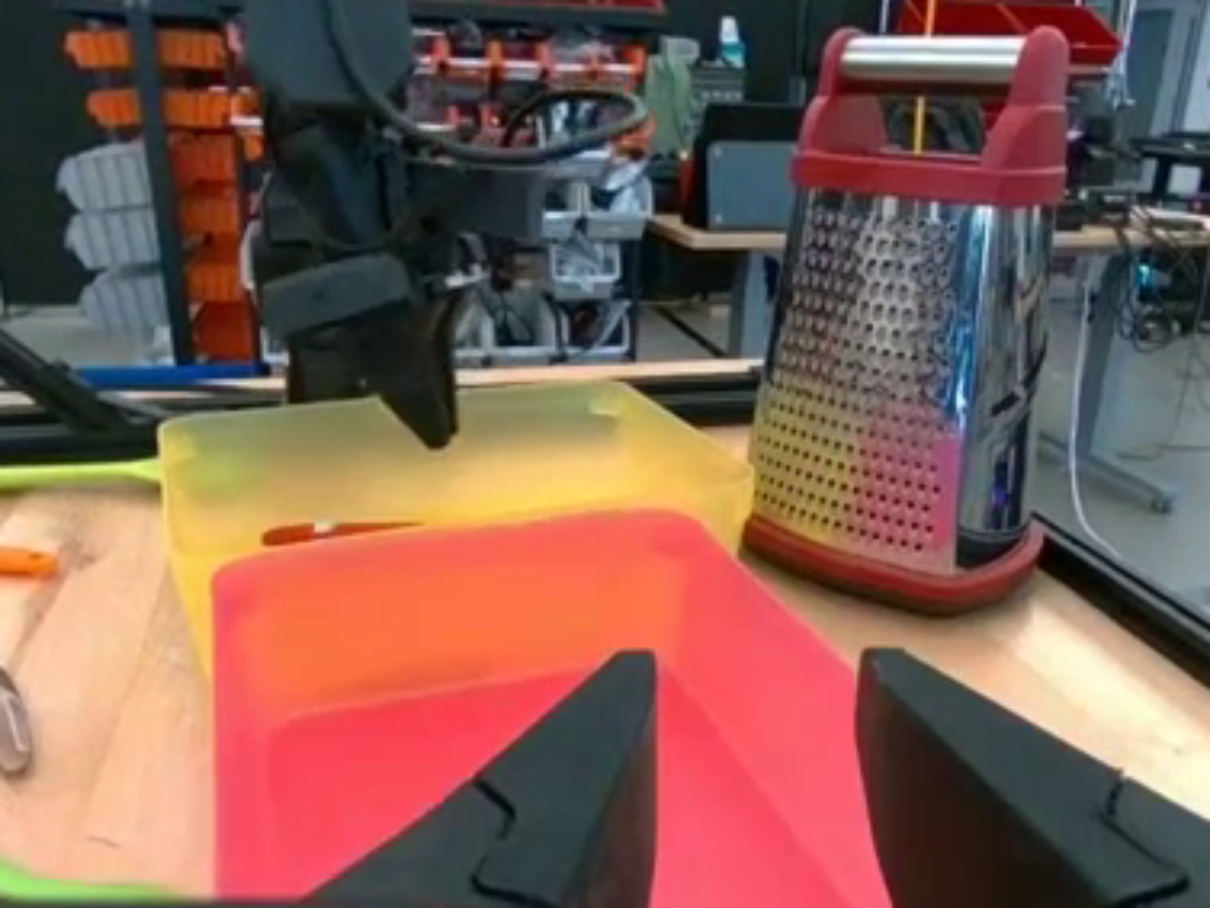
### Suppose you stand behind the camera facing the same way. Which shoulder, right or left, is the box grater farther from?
Left

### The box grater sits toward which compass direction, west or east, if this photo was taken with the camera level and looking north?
East

